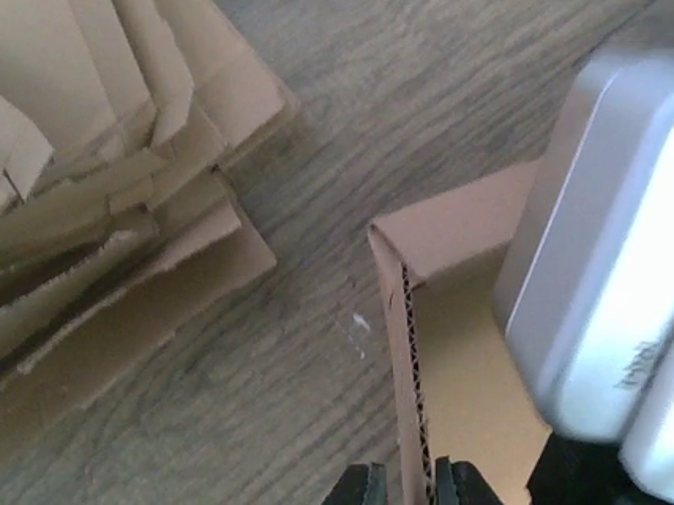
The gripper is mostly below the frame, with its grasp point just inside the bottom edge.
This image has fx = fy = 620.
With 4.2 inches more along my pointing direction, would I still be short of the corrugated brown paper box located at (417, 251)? No
